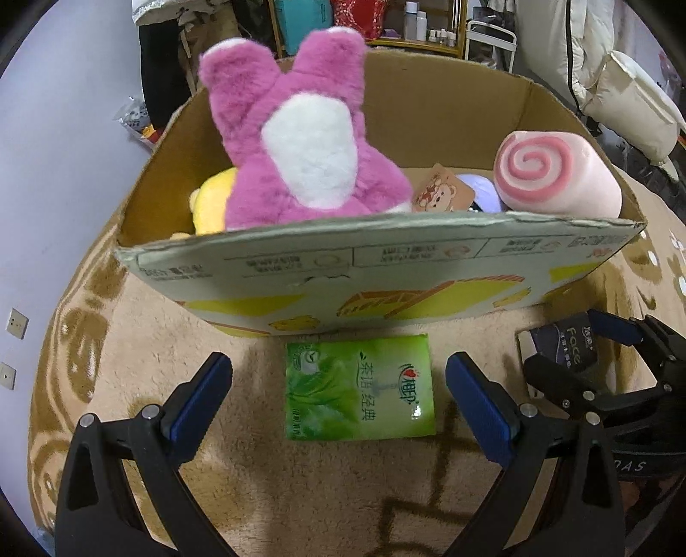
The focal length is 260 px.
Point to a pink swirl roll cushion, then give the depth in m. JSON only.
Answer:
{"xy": [552, 176], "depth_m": 0.091}

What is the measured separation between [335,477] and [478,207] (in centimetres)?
17.7

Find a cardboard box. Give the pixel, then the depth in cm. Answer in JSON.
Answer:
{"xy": [377, 274], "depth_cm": 8.7}

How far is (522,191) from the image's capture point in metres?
0.114

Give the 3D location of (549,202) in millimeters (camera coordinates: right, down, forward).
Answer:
(102, -38, 94)

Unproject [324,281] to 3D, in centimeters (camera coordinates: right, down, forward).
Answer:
(-0.5, 0.1, 8.9)

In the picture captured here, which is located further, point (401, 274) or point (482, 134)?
point (482, 134)

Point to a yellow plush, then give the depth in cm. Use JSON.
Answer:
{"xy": [212, 206], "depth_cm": 10.5}

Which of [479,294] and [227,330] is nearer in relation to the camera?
[479,294]

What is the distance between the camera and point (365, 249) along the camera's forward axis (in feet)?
0.230

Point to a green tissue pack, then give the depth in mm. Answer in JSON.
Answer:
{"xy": [359, 388], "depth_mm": 120}

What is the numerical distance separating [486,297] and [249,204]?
123 mm

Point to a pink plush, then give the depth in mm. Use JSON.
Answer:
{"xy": [300, 146], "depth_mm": 82}

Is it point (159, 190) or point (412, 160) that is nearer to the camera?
point (159, 190)

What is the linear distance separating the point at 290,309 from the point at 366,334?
6.2cm

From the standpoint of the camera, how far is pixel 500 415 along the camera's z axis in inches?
2.44

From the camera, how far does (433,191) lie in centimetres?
15.4

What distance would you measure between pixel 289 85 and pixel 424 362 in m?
0.135

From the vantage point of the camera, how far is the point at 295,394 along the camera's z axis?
0.123 meters

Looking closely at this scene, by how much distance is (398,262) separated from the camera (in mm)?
79

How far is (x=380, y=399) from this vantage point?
0.116 metres

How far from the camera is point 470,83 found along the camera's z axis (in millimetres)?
137
